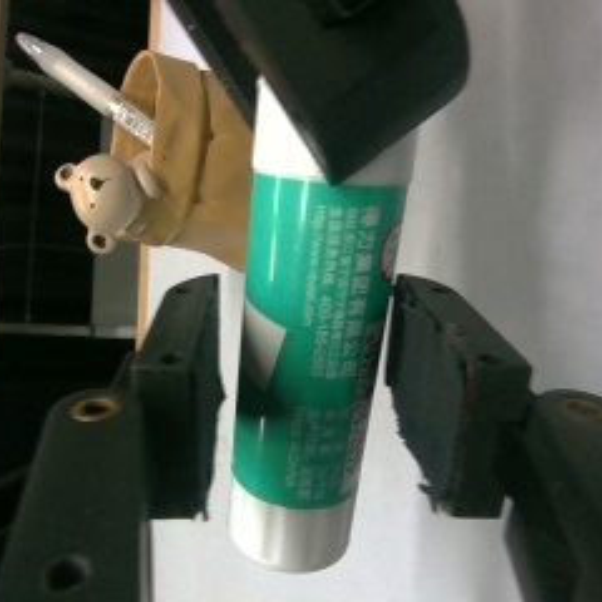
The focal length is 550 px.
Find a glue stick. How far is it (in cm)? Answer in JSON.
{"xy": [324, 229], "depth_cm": 7.5}
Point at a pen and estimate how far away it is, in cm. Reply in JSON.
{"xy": [101, 96], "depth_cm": 23.6}
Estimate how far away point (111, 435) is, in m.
0.066
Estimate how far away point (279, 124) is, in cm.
8.0
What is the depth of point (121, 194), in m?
0.189
